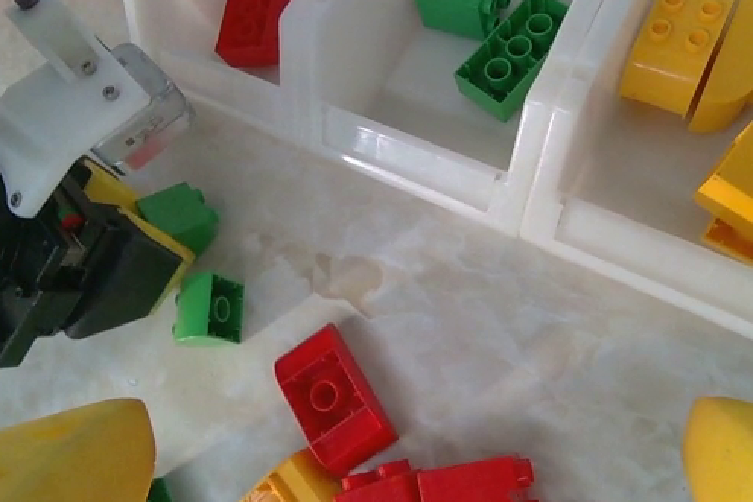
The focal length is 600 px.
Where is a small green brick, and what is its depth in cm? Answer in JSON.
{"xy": [177, 210], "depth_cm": 31.9}
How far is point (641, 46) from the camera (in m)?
0.263
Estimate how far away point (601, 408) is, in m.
0.257
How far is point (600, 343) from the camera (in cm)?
26.6
